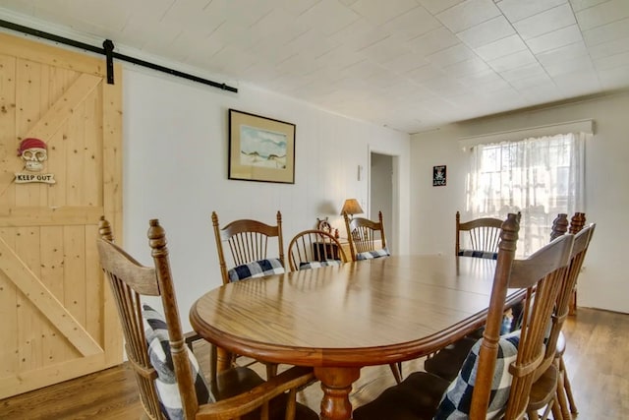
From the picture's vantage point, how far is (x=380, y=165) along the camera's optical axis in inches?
229

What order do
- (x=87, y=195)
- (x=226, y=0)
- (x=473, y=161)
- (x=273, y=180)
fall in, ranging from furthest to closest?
(x=473, y=161)
(x=273, y=180)
(x=87, y=195)
(x=226, y=0)

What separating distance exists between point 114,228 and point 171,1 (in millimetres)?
1515

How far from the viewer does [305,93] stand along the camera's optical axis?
3377 mm

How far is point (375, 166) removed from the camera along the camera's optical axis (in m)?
5.88

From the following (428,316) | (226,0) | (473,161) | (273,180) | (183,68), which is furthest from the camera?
(473,161)

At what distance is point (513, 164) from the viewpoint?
4.02 m

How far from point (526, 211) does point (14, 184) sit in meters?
4.78

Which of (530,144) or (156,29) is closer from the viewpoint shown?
(156,29)

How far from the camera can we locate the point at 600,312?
3.40m

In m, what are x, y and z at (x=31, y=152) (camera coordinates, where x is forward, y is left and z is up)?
(1.99, 1.74, 0.35)

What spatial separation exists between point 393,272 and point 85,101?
2.32 meters

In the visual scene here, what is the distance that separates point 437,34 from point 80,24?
2.36 meters

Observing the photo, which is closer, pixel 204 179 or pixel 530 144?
pixel 204 179

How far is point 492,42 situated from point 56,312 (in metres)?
3.50

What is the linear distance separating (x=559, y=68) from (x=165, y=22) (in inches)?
123

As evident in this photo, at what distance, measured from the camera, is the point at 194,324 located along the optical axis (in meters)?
1.07

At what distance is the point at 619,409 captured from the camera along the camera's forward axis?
1763mm

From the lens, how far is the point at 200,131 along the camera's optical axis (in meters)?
2.80

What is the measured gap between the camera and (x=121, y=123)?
2.34 m

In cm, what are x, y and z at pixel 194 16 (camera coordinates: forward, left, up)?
(201, 75, 120)

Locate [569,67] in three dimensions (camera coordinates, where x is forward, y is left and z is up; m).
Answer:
(2.73, -2.15, 1.20)

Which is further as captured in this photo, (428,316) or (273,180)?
(273,180)
